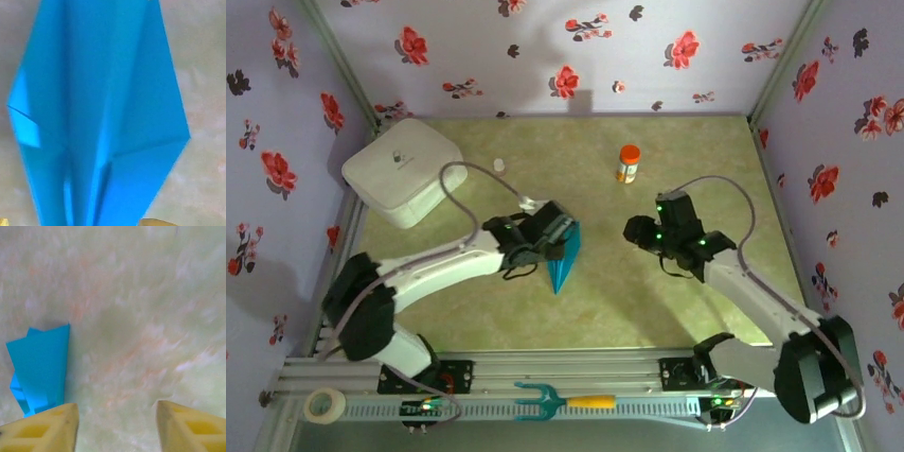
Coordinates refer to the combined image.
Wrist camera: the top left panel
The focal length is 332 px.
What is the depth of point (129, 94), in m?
0.202
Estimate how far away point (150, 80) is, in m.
0.202
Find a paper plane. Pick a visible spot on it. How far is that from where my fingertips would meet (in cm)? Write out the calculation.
Where the fingertips would meet: at (72, 215), depth ≈ 9.5 cm
Paper plane: at (94, 137), depth ≈ 18.3 cm
Forward = object depth - fingertip depth = 18.3 - 9.5 = 8.8 cm
Right of the fingertips ≈ 1.3 cm
Down from the fingertips ≈ -1.5 cm
Total distance = sqrt(forward^2 + right^2 + down^2) = sqrt(8.8^2 + 1.3^2 + (-1.5)^2) = 9.0 cm
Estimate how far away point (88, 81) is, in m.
0.189
